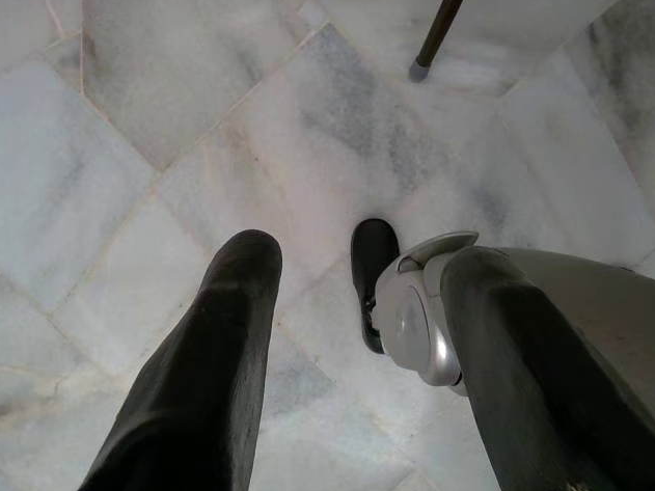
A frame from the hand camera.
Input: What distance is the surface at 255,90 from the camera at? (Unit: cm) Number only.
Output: 62.3
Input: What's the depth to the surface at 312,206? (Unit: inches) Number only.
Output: 24.9
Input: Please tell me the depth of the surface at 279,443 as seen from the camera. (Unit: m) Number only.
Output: 0.656
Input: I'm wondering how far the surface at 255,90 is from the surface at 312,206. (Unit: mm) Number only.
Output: 189
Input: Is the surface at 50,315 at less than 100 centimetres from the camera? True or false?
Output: true
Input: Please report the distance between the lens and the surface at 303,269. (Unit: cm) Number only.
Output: 63.7
